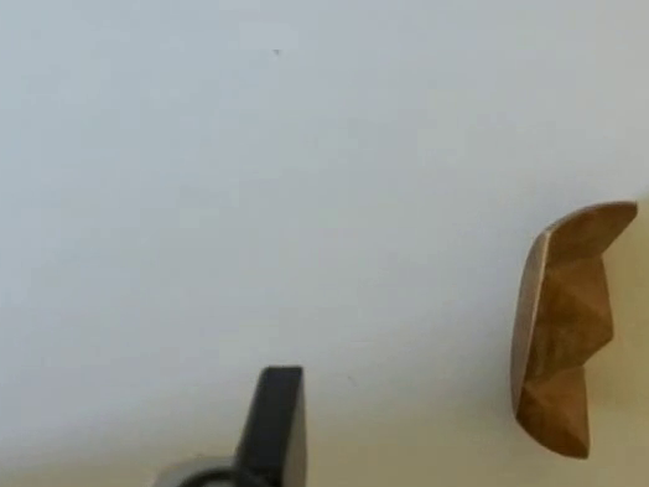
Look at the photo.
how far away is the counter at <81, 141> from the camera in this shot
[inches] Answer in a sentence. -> Measured from the camera, the counter at <81, 141> is 10.4 inches away.
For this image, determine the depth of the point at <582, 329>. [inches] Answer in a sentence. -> Along the camera's viewing axis, the point at <582, 329> is 10.1 inches out.
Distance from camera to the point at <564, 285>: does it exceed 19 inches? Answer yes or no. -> no
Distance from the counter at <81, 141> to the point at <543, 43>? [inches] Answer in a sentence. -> The Euclidean distance from the point at <543, 43> to the counter at <81, 141> measures 5.2 inches.
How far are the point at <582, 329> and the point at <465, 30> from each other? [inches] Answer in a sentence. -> The actual distance between the point at <582, 329> and the point at <465, 30> is close to 3.6 inches.
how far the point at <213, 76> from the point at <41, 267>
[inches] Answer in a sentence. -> In the real scene, the point at <213, 76> and the point at <41, 267> are separated by 3.0 inches, point to point.
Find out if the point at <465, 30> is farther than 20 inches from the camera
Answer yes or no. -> no
